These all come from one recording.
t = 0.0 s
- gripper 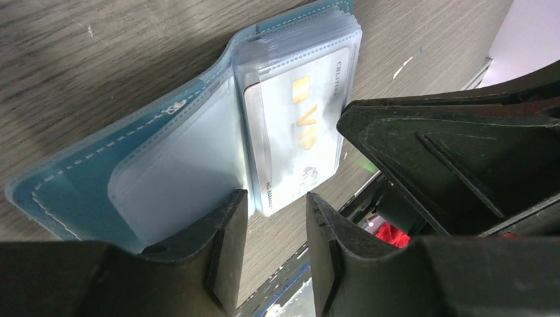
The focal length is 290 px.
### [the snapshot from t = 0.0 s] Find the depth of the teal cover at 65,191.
9.4 centimetres

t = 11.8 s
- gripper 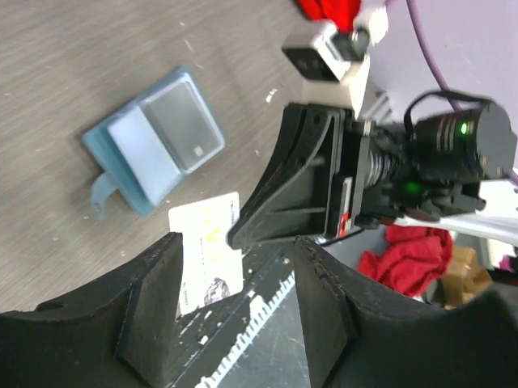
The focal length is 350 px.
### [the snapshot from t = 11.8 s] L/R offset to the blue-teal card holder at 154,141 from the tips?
left 9.2 centimetres

